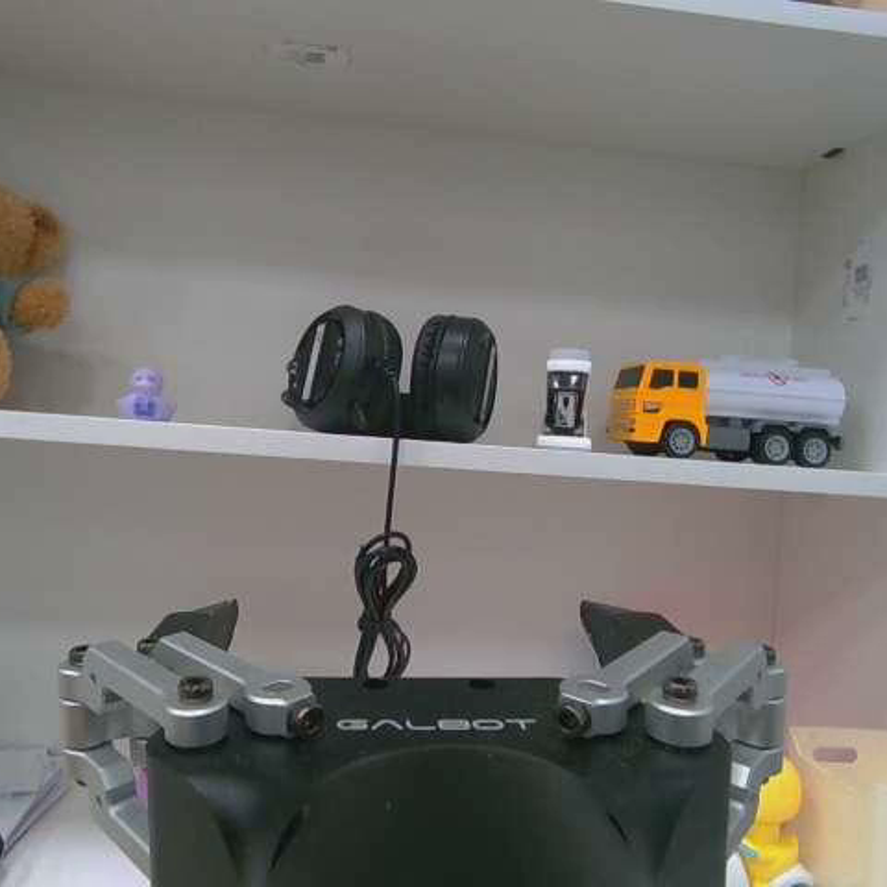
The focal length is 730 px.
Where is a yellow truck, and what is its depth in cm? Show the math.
Pixel: (764, 411)
Endpoints: (612, 401), (840, 417)
Apparent span = √((840 − 612)² + (417 − 401)²) = 229 px
True span ≈ 20.0 cm
Distance from the camera = focal length × true span / apparent span = 730 × 20.0 / 229 = 63.8 cm
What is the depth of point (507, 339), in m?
0.745
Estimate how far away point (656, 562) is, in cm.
76.0
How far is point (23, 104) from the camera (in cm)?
69.7
